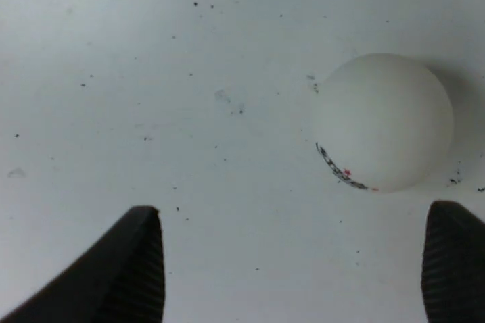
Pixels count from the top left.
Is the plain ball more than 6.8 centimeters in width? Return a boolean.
False
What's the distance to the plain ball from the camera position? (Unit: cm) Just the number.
16.3
